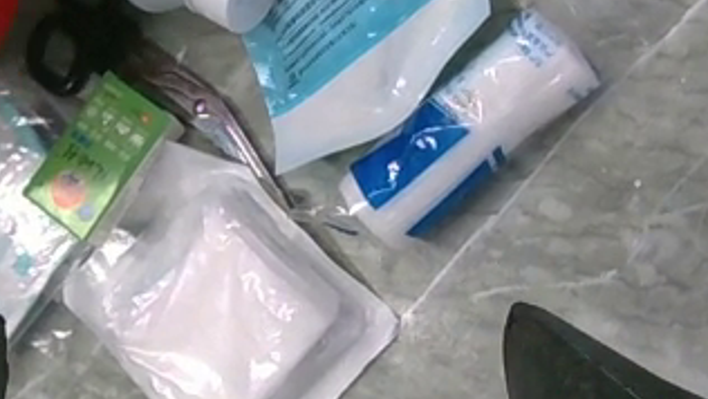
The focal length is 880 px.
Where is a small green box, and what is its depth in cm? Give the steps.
Pixel: (92, 169)
Edges: (52, 217), (144, 99)
Apparent size = √((144 - 52)² + (217 - 99)²) = 150 px
Physical size ≈ 5.7 cm
Depth = focal length · physical size / apparent size = 880 · 5.7 / 150 = 33.4 cm
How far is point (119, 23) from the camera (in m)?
0.350
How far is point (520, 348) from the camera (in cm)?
13.9
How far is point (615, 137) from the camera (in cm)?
26.7
